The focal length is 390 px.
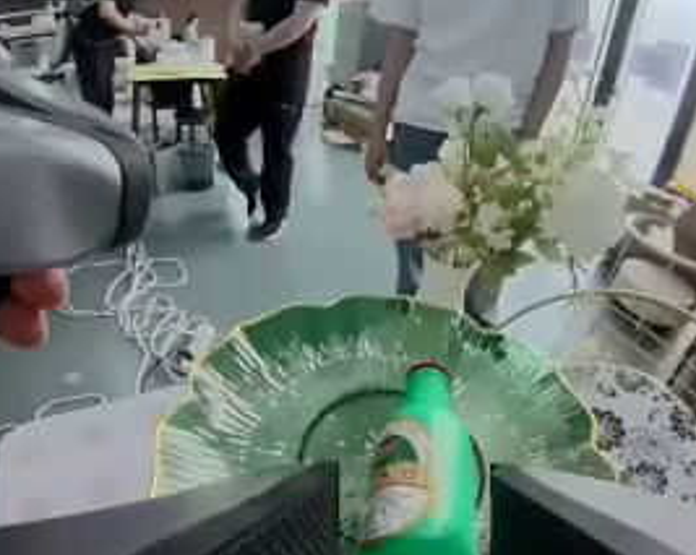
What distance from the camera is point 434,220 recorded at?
315mm

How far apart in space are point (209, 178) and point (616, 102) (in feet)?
10.695

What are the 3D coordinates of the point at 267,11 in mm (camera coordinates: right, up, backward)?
(-361, 1072, -1437)

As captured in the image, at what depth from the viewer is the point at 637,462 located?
1.710 feet

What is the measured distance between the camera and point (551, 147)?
269mm

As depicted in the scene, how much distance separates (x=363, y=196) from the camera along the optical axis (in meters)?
2.783

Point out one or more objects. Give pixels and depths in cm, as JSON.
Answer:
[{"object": "bottle", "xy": [413, 488], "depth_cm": 10.6}]

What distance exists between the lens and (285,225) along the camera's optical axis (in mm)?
2289

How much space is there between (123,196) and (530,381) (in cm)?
17.5

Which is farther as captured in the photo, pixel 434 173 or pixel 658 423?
pixel 658 423

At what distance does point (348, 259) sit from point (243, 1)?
1.303 metres

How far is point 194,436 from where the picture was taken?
0.475 feet

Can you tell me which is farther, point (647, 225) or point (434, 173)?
point (647, 225)

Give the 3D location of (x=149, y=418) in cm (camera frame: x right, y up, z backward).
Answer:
(-23.1, -16.0, -43.1)

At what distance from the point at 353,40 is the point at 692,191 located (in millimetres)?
4250

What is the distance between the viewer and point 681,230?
5.671ft

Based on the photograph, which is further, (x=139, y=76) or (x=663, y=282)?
(x=139, y=76)

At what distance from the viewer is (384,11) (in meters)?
0.853
